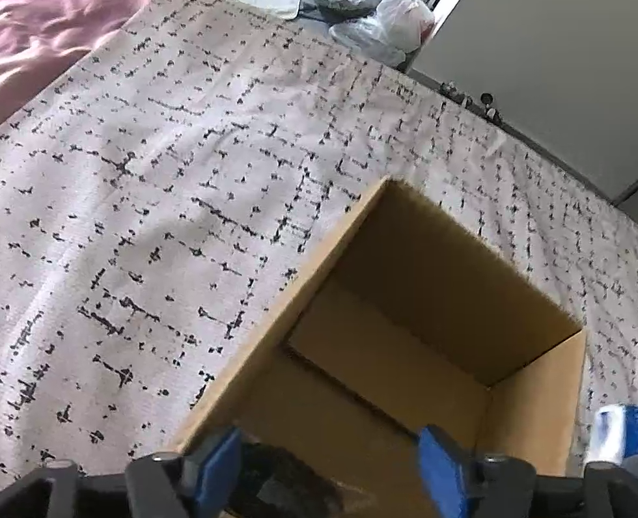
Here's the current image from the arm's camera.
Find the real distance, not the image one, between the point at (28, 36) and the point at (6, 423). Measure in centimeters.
37.4 centimeters
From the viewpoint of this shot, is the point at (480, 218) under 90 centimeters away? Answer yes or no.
Yes
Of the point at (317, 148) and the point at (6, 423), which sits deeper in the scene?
The point at (317, 148)
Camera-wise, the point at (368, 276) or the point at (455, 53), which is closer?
The point at (368, 276)
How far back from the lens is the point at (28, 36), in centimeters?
37.4 centimeters
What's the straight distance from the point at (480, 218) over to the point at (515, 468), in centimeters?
37.4 centimeters
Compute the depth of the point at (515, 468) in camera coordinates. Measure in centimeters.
8.8 centimeters
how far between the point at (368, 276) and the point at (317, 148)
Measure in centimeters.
14.6 centimeters
